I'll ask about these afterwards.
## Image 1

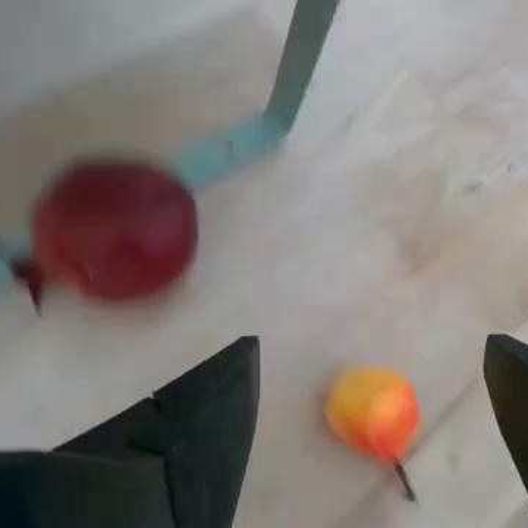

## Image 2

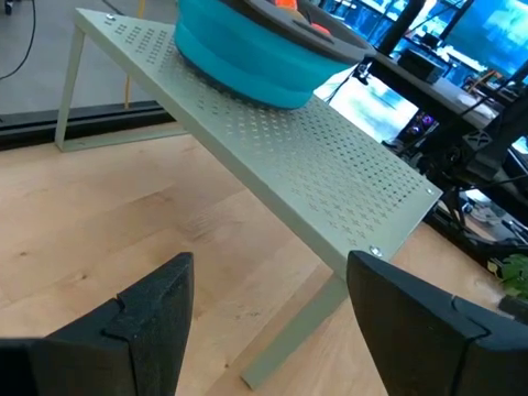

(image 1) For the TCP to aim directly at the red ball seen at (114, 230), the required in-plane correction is seven centimetres left and two centimetres up.
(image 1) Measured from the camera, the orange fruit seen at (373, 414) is fifteen centimetres away.
